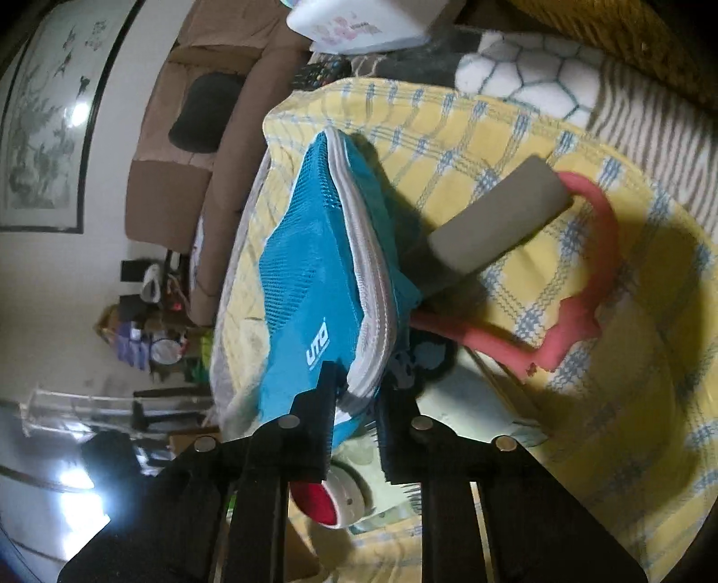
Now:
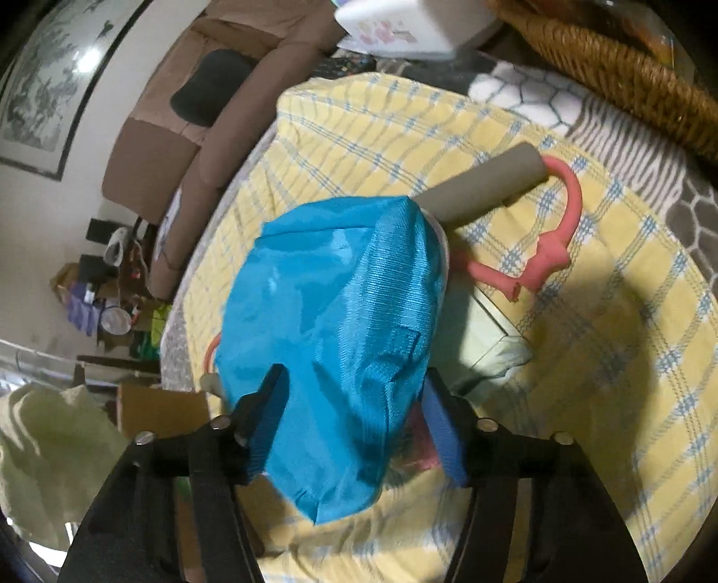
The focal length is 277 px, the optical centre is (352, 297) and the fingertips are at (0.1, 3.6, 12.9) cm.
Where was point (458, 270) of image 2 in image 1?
[463, 341]
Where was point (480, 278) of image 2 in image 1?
[488, 353]
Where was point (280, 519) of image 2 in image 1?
[330, 544]
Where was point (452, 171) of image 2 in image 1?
[449, 210]
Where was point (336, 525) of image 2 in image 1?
[371, 557]
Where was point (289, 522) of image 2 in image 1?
[338, 549]
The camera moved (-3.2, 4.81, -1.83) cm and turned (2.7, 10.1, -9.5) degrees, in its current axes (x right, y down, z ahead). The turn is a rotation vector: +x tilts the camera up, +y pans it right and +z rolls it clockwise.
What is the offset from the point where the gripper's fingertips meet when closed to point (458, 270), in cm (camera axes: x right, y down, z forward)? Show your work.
In image 1: (463, 341)
Lens distortion: small
Corrected for the turn = (463, 341) rotated by (-2.7, -10.1, 9.5) degrees = (401, 365)
Shift in y = 365 − 270 = 95 px
Pixels from centre = 365 − 297 = 68 px
Depth = (focal length × move down − pixels from centre × move ahead) ÷ shift = (277 × 4.81 − 68 × (-1.83)) ÷ 95 = (1332.37 − (-124.44)) ÷ 95 = 1456.81 ÷ 95 = 15.3 cm
Right of the camera ≈ 6.2 cm
Down from the camera ≈ -1.6 cm
Offset = (right, down, depth) − fingertips = (6.2, -1.6, 15.3) − (0.1, 3.6, 12.9) = (6.1, -5.2, 2.4) cm
Between the fingers? no
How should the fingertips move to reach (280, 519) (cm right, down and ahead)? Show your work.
In image 1: (330, 544)
Lens distortion: too large to triangulate
Depth ≈ 20.8 cm
Right of the camera ≈ -7.4 cm
Down from the camera ≈ 22.6 cm
Offset = (right, down, depth) − fingertips = (-7.4, 22.6, 20.8) − (0.1, 3.6, 12.9) = (-7.5, 19.0, 7.9) cm
Between the fingers? no
